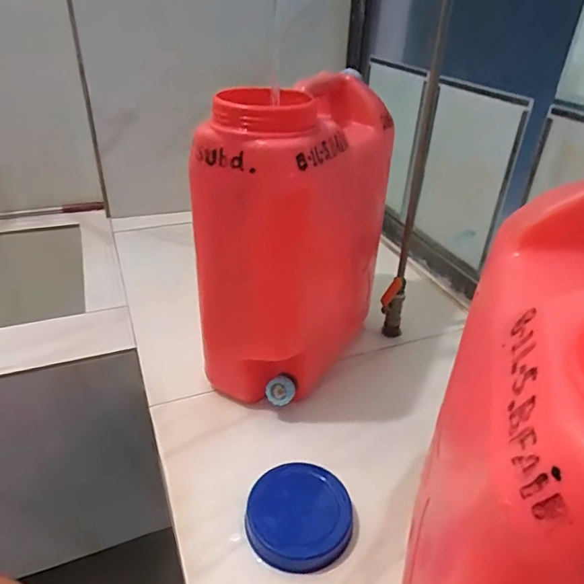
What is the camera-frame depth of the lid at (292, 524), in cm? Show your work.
Opposite edges: (298, 462), (298, 573)
Actual size parallel to the image plane ~ 12.6 cm
Size in pixels = 573 - 462 = 111 px
Focal length ~ 480 px
Depth = focal length * actual size / size in pixels = 480 * 12.6 / 111 = 54.5 cm
